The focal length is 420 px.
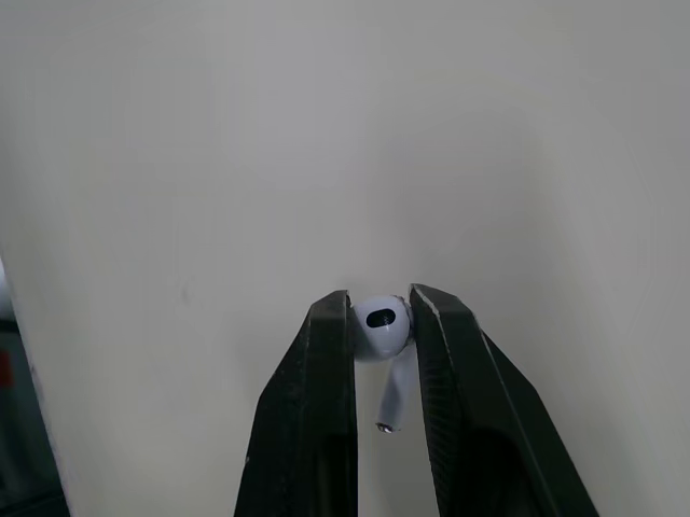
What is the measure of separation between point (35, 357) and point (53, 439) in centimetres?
2.4

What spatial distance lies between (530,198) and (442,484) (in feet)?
0.272

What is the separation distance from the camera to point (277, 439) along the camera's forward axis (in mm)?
61

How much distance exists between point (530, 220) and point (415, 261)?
3.6 cm

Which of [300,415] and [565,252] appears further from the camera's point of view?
[565,252]

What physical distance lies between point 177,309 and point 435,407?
0.078 meters

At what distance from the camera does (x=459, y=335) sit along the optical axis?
0.240ft

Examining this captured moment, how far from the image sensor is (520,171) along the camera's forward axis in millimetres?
120

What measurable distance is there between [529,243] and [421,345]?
0.176 feet

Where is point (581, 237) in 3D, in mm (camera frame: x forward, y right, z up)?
(120, 67, 6)

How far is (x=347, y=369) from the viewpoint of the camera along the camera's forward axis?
0.224 feet

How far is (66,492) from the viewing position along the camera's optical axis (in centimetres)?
11.6

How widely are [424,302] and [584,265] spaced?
0.062m

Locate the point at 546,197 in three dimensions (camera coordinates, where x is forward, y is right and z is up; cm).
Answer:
(12.0, 5.7, 1.8)

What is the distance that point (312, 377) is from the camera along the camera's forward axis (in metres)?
0.068

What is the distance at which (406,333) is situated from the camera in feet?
0.306

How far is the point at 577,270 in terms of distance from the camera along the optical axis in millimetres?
119

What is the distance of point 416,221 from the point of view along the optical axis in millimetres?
119

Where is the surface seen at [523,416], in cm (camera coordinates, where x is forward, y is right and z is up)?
(6.2, 2.6, -2.3)
